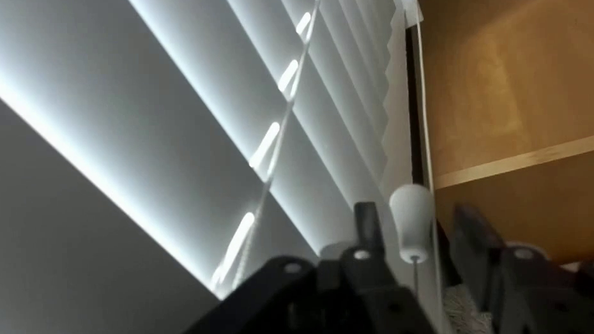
Q1. Depth check: is the spot at pixel (299, 316) in front of the spot at pixel (529, 153) from the camera's point of view? (yes/no)
A1. Yes

Q2. If you stretched a string from the spot at pixel (545, 108) straight to the spot at pixel (526, 269), how long would it be, in centimeters?
A2. The spot at pixel (526, 269) lies at a distance from the spot at pixel (545, 108) of about 54.5 centimeters.

Q3. Depth comparison between the spot at pixel (538, 53) and the spot at pixel (297, 324): which is farther?
A3. Comparing how far the spot at pixel (538, 53) and the spot at pixel (297, 324) are from the camera, the farther is the spot at pixel (538, 53).

Q4. I want to know how far the spot at pixel (526, 269) is from the camera. Answer in centimeters.
A4. The range from the camera to the spot at pixel (526, 269) is 11.4 centimeters.

Q5. Compute the depth of the spot at pixel (545, 108) in camera coordinates. Answer in centimeters.
A5. The spot at pixel (545, 108) lies at roughly 58.3 centimeters from the camera.

Q6. I need to know: is the spot at pixel (502, 109) over 26 centimeters from the camera? (yes/no)
A6. Yes

